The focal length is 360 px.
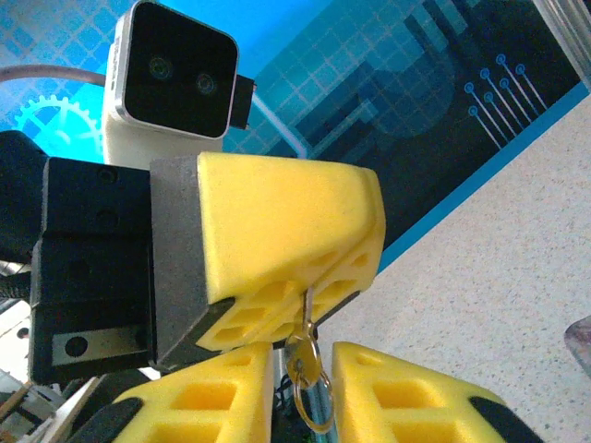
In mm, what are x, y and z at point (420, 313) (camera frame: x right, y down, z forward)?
(173, 123, 504)

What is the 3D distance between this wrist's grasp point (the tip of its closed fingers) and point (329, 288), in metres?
0.02

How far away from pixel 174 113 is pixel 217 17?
1.815 ft

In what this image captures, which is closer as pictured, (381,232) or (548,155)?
(381,232)

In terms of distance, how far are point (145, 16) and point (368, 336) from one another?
512 millimetres

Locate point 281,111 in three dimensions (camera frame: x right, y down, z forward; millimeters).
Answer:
(-29, -210, 664)

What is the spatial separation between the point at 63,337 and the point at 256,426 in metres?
0.07

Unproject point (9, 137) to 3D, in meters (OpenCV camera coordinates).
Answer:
(-0.133, -0.041, 0.166)

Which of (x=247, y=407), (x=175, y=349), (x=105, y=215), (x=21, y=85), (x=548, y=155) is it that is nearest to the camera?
(x=247, y=407)

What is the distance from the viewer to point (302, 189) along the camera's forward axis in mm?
76

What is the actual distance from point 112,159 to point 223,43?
6.4 cm

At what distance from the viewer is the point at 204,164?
0.08 meters

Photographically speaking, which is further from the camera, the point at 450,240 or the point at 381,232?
the point at 450,240

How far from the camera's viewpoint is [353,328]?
59.3 cm

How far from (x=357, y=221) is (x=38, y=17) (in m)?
0.75

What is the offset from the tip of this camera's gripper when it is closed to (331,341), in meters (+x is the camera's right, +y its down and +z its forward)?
(0.058, 0.161, 0.517)

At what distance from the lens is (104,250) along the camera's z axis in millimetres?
113

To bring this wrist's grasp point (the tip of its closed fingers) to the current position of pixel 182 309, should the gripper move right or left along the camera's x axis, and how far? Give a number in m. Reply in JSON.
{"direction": "left", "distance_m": 0.029}

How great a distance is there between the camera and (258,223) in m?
0.07

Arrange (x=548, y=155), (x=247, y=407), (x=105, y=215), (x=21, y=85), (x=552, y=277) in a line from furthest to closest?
(x=21, y=85), (x=548, y=155), (x=552, y=277), (x=105, y=215), (x=247, y=407)

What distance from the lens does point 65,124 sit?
0.62m

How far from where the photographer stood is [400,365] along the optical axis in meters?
0.07

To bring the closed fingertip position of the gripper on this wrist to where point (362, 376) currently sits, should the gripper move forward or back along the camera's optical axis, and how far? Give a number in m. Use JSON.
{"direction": "back", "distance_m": 0.021}

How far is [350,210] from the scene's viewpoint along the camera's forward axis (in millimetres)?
75

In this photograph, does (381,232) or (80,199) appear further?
(80,199)

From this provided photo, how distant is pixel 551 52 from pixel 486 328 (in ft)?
1.88

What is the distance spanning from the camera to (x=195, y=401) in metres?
0.07
